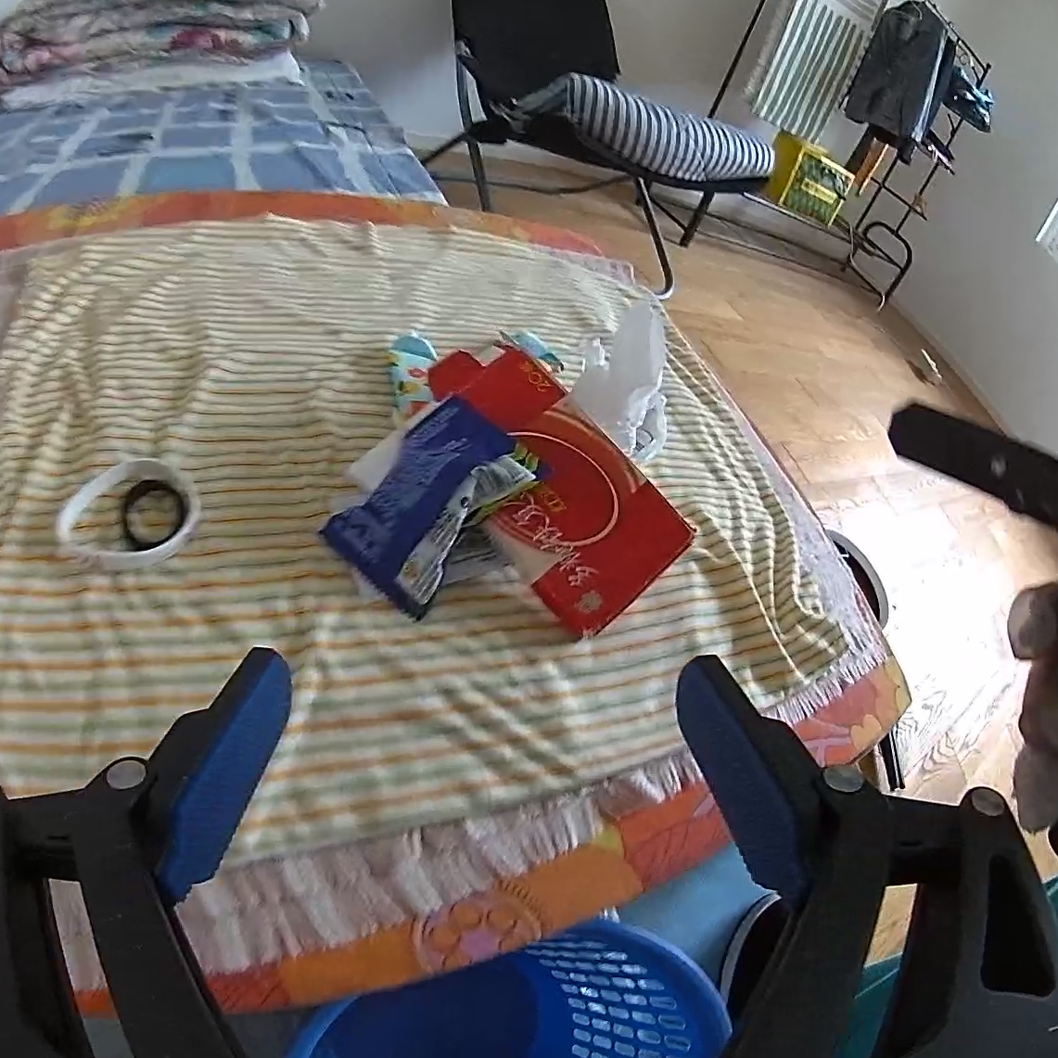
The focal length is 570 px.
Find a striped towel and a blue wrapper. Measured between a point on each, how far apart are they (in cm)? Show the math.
Striped towel: at (225, 350), depth: about 32.3 cm
Blue wrapper: at (406, 517), depth: about 25.5 cm
Offset in the image plane: about 16.2 cm
Depth offset = 32.3 - 25.5 = 6.8 cm
Total distance = sqrt(offset in the image plane^2 + depth offset^2) = sqrt(16.2^2 + 6.8^2) = 17.6 cm
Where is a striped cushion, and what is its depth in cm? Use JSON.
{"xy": [663, 140], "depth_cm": 85.2}
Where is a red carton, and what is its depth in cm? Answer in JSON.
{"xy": [592, 534], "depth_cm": 27.1}
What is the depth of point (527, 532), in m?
0.27
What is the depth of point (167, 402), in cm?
28.8
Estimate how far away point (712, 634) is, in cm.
30.3
